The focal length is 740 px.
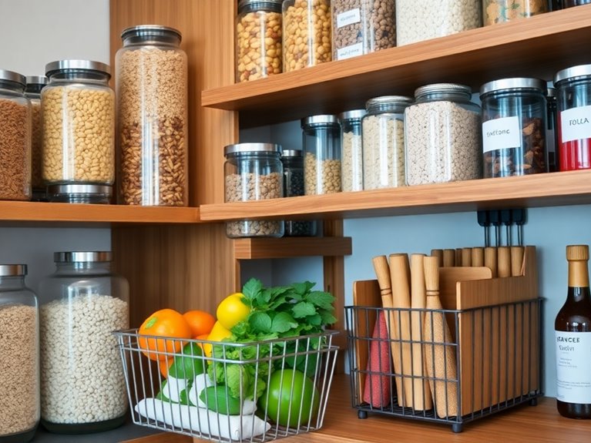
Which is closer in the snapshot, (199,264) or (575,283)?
(575,283)

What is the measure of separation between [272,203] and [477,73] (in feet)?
1.30

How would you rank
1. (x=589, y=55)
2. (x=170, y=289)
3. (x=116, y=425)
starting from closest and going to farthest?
1. (x=589, y=55)
2. (x=116, y=425)
3. (x=170, y=289)

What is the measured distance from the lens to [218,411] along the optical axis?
3.54ft

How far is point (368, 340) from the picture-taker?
1.19m

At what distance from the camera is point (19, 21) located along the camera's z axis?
1486mm

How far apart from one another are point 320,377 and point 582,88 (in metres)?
0.70

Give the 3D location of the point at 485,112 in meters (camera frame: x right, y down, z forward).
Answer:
(0.27, -0.16, 1.08)

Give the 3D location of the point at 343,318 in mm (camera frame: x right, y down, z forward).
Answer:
(103, 210, 1615)

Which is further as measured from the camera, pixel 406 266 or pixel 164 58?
pixel 164 58

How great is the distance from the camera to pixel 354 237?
1.60 metres

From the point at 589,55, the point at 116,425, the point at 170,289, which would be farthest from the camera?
the point at 170,289

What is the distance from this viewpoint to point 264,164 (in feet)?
4.42

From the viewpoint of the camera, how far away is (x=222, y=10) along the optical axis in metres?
1.44

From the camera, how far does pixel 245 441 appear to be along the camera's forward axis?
1.08m

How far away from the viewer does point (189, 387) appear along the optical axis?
3.77 ft

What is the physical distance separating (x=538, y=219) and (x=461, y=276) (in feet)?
0.71

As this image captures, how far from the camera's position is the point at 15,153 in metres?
1.23

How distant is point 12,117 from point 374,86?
24.0 inches

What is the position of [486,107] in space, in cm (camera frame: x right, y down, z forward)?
(28, -16, 108)

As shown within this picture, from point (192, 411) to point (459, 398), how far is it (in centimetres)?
40

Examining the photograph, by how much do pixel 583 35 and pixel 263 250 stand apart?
68cm

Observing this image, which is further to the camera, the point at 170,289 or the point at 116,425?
the point at 170,289
